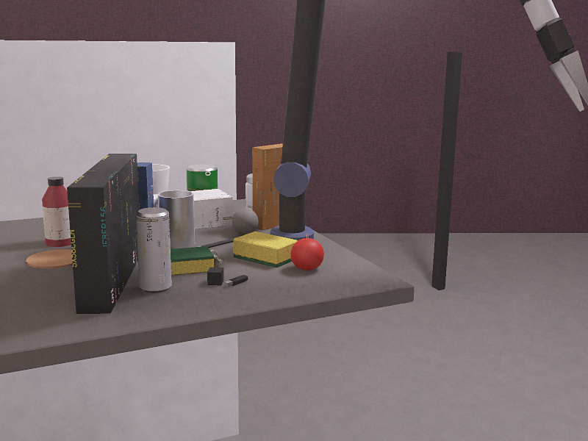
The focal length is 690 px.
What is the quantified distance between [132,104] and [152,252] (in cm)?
79.1

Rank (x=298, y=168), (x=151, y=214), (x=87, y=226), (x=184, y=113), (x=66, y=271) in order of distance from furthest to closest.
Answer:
(x=184, y=113) > (x=298, y=168) > (x=66, y=271) > (x=151, y=214) > (x=87, y=226)

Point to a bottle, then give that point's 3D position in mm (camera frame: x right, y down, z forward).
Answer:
[56, 214], at (-468, -12, 1359)

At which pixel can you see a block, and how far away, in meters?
[215, 276], 1.170 meters

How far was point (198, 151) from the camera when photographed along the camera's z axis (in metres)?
1.902

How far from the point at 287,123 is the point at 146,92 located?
627 mm

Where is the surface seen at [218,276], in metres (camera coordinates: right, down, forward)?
(-0.128, 0.095, 1.170)

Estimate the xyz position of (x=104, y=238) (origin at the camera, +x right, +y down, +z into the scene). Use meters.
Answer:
(-0.280, 0.027, 1.019)

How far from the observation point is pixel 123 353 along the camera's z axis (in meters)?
1.950

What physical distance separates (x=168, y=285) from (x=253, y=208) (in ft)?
1.364

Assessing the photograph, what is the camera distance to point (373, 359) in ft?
8.849

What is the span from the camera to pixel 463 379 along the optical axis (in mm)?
2549

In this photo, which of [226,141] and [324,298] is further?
[226,141]

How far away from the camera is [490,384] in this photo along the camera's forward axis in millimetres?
2513

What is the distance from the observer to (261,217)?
1.508 m

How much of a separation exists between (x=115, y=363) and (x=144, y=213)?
0.973m

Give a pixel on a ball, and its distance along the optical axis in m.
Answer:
(245, 221), 1.445 m

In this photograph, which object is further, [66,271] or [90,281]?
[66,271]

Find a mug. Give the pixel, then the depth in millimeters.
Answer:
[178, 216], 1358 millimeters

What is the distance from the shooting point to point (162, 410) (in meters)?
2.045

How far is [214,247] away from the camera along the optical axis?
1.387 metres
